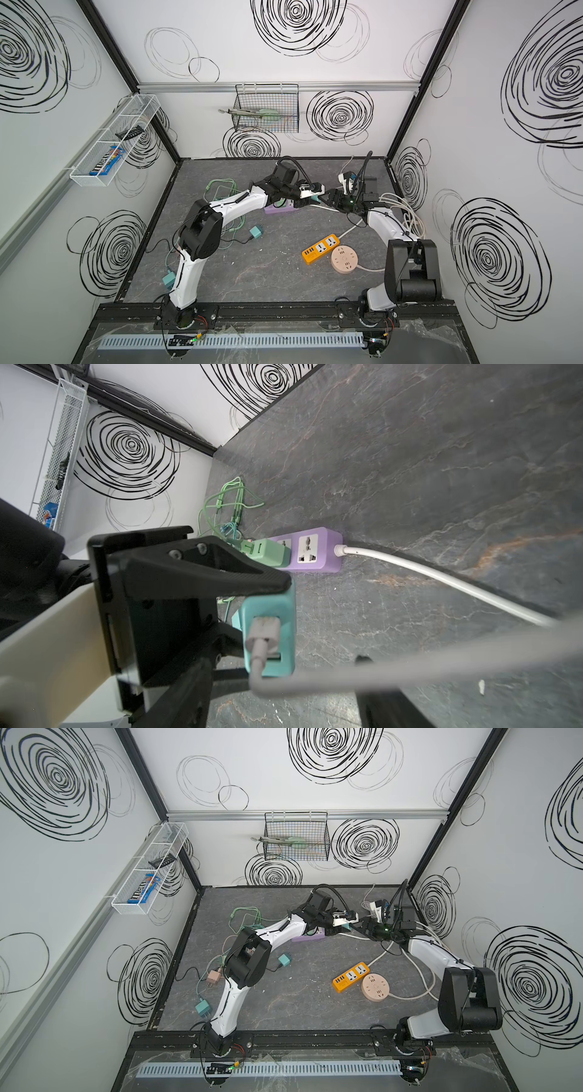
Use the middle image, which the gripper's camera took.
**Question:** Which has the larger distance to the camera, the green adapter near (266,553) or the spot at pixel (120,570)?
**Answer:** green adapter near (266,553)

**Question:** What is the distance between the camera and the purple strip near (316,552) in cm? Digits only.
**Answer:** 26.2

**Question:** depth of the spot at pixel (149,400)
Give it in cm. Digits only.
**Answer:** 65.3

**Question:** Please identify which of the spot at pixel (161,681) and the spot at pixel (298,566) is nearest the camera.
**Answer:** spot at pixel (161,681)

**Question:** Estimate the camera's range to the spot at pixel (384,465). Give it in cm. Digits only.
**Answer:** 24.9

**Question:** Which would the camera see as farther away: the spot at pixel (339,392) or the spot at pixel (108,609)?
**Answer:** spot at pixel (339,392)

